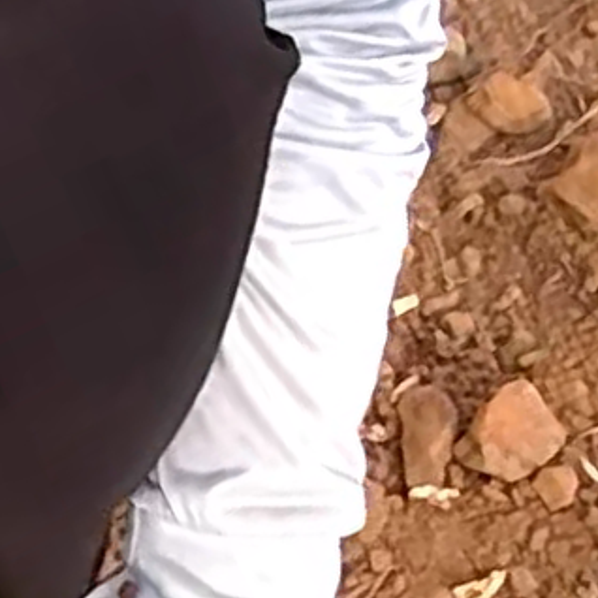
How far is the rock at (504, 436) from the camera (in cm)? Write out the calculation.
Endpoints: (463, 464), (539, 391)
Actual span ≈ 5.7 cm
Apparent span = √((539 − 463)² + (464 − 391)²) = 105 px
Focal length ≈ 1190 px
Distance = focal length × actual span / apparent span = 1190 × 5.7 / 105 = 64.6 cm
